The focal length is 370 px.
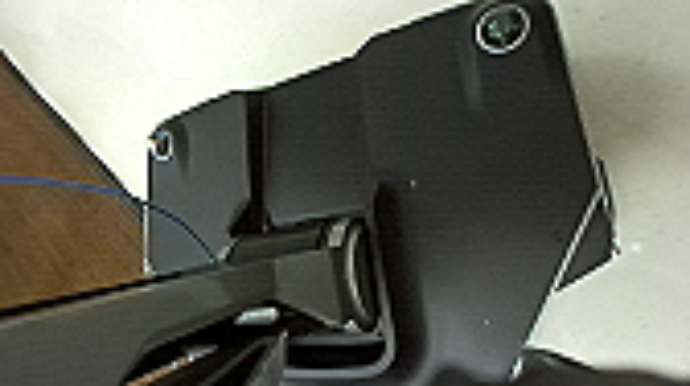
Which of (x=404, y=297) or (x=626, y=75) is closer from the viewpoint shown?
(x=404, y=297)

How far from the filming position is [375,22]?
770 millimetres

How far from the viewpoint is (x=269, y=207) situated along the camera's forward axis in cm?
55.6

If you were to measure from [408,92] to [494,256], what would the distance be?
213mm

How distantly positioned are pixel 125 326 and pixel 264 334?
0.142 metres

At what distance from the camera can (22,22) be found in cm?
119.0

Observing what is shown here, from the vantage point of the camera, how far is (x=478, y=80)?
417mm

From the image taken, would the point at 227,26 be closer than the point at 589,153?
No

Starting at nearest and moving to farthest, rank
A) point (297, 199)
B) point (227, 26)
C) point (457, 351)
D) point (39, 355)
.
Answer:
point (39, 355) < point (457, 351) < point (297, 199) < point (227, 26)

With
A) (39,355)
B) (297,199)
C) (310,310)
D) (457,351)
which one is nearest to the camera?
(39,355)

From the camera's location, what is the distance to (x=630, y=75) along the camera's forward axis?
1.912 feet

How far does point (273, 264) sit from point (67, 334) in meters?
0.161

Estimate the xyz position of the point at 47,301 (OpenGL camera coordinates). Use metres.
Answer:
(-0.144, -0.053, -0.179)

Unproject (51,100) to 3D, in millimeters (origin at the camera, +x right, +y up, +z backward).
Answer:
(-934, 295, -1182)

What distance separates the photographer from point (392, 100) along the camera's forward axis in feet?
1.494

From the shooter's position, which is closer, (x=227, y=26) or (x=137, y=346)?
(x=137, y=346)

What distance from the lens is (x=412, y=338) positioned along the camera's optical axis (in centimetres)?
40.0

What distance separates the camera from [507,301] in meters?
0.379

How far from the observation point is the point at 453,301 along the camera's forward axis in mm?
394

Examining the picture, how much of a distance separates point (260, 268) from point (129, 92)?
998 mm

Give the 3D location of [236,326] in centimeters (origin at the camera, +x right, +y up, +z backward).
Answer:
(-8.8, -11.0, -30.4)

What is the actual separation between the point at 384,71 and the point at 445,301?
283 mm

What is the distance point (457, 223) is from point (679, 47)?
479 millimetres
